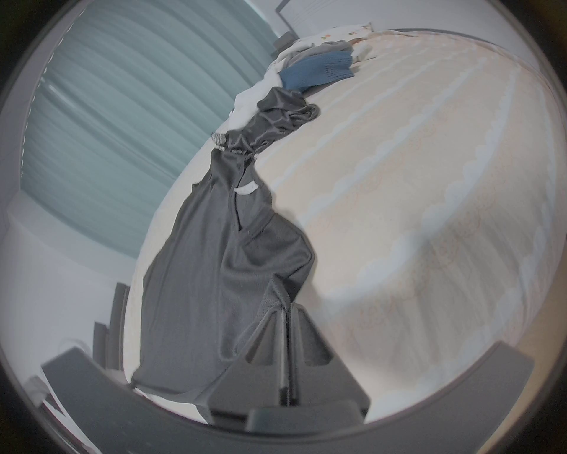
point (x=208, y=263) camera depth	204 millimeters.
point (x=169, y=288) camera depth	261 millimeters.
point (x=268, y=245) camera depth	134 millimeters.
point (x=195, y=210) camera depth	330 millimeters.
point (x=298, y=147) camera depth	205 millimeters.
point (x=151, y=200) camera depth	1460 millimeters.
